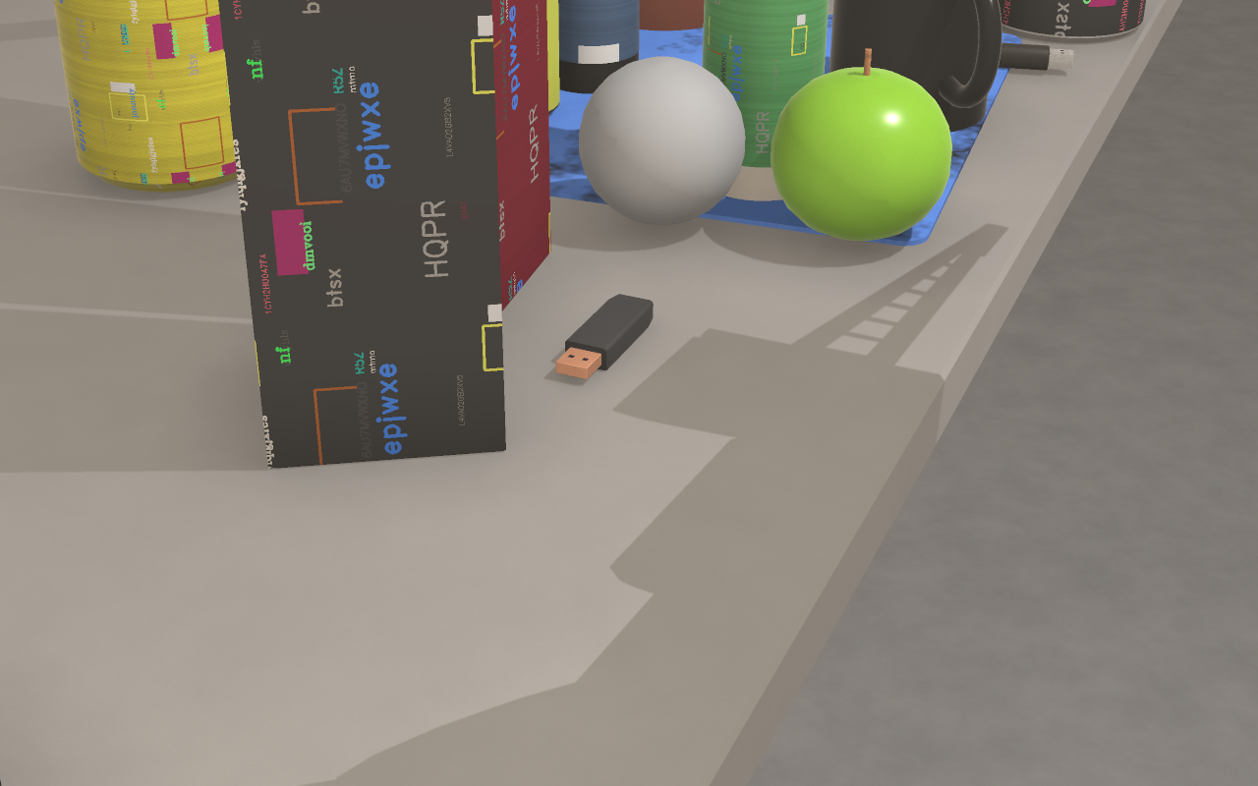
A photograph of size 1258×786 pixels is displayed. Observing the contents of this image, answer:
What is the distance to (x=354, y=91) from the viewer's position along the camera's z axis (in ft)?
1.699

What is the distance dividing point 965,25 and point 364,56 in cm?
37.5

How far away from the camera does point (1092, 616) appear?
1.752m

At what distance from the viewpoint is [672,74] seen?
2.302 feet

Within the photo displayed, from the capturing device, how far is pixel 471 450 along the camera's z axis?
582 millimetres

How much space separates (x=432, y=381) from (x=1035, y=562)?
136.0 cm

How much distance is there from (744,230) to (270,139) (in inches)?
10.37

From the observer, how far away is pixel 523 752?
457 millimetres

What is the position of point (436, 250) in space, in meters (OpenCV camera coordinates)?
(-0.058, -0.043, 0.546)

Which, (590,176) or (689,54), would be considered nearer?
(590,176)

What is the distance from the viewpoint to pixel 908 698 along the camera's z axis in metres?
1.642

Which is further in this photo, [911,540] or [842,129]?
[911,540]

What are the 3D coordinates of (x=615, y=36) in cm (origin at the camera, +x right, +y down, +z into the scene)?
(-0.6, -16.9, 86.0)

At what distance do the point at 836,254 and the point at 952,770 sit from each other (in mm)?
941

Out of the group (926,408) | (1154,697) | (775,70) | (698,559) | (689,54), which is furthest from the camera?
(1154,697)

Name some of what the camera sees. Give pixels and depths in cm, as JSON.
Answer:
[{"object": "plug", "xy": [1034, 57], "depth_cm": 89.8}]

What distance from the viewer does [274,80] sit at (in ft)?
1.682

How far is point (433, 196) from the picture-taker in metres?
0.537
